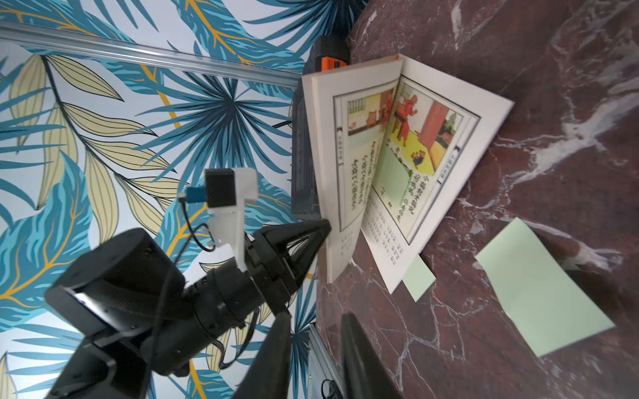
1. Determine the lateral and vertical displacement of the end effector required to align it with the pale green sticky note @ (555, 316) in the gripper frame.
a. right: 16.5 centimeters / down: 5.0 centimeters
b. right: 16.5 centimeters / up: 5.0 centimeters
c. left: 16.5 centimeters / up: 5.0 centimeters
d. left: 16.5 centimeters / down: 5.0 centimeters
a. right: 16.5 centimeters / down: 5.0 centimeters
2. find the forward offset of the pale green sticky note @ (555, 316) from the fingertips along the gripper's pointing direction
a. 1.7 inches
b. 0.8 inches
a. 1.7 inches
